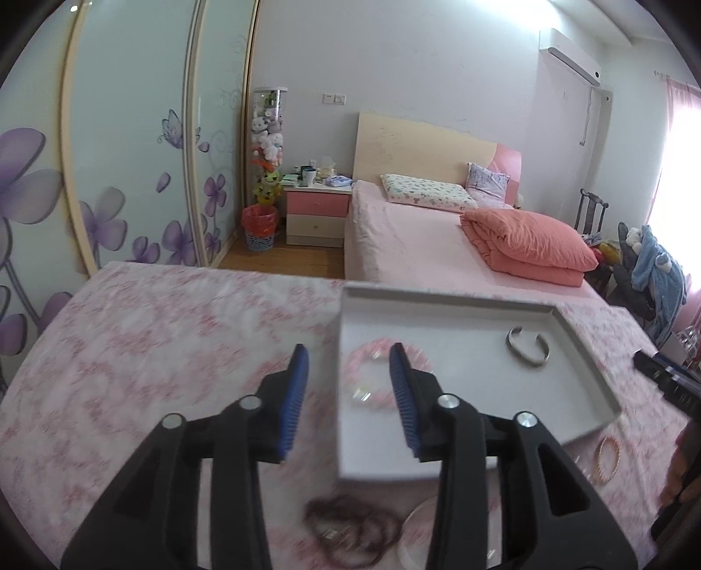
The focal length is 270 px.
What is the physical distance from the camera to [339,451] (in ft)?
0.496

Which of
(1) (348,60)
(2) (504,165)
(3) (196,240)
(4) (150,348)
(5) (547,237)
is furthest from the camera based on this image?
(2) (504,165)

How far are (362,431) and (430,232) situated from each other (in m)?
1.281

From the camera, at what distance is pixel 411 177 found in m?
1.949

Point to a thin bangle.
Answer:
(607, 458)

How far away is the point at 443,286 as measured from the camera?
0.951 m

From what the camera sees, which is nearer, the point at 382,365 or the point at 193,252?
the point at 382,365

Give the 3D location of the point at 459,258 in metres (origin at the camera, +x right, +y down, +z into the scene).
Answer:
(0.502, -0.124, 1.154)

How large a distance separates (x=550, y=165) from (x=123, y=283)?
120.08 inches

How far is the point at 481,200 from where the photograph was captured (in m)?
1.800

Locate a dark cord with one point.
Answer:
(351,535)

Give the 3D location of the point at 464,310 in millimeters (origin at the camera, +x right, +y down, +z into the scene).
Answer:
(144, 30, 315)

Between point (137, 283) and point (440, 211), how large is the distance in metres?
1.692

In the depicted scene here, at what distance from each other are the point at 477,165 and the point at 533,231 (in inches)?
45.08

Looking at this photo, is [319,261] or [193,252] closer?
[193,252]

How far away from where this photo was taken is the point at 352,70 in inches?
60.20

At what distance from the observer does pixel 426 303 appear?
1.022 feet

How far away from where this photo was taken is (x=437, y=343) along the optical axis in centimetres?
28.5

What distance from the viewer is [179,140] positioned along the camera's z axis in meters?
0.967
